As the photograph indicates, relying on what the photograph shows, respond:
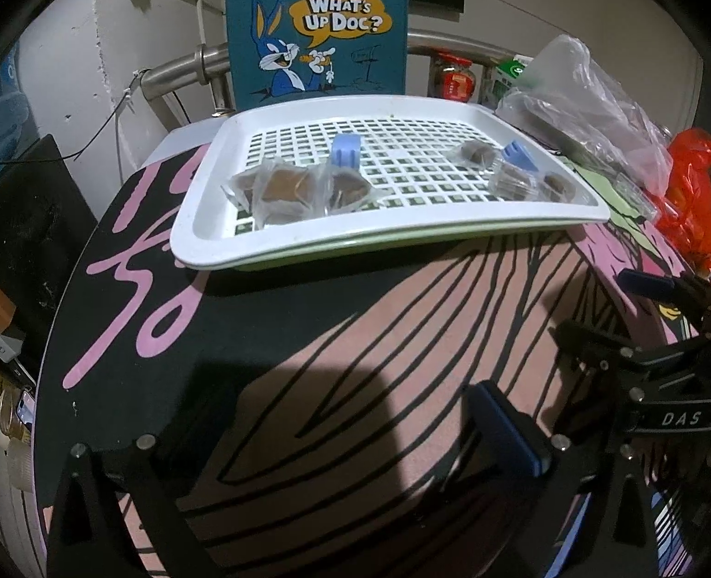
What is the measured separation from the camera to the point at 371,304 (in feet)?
0.459

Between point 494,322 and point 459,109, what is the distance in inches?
12.15

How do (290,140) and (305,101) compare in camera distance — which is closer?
(290,140)

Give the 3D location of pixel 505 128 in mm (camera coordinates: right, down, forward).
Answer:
(172, -186, 255)

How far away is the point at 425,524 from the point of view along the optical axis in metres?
0.076

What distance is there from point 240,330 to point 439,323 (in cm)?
9.7

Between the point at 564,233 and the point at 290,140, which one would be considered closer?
the point at 564,233

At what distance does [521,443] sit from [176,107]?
722 mm

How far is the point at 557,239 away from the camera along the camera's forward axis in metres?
0.179

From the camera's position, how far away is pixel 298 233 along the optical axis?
11.8 cm

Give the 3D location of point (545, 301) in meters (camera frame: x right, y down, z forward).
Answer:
(0.113, 0.006, 0.141)

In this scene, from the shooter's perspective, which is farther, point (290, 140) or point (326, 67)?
point (326, 67)

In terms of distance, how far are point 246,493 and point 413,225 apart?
13.3 centimetres

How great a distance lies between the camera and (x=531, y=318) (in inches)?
5.29

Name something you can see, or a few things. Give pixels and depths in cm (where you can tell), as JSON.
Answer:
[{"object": "orange bag", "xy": [693, 196]}, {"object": "metal rail", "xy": [186, 67]}, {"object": "clear plastic bag", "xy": [583, 99]}, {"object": "white perforated tray", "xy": [204, 229], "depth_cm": 13.9}]

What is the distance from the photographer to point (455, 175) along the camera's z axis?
0.667ft

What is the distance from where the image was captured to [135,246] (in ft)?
0.558

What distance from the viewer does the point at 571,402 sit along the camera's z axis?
103 millimetres
